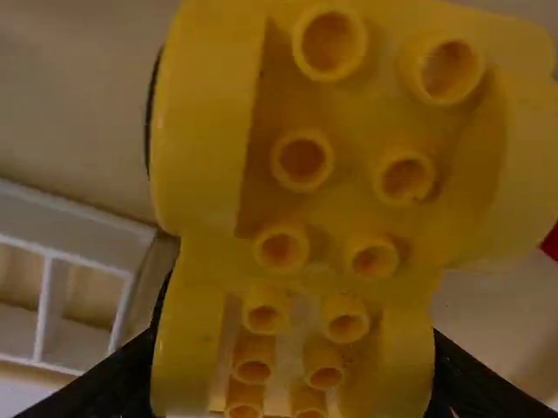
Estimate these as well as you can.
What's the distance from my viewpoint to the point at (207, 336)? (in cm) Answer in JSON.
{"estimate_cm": 6.3}
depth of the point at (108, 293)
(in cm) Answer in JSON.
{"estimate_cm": 9.0}
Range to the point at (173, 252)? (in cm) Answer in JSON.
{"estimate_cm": 8.6}
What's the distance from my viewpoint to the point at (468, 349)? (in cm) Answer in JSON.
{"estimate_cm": 10.9}
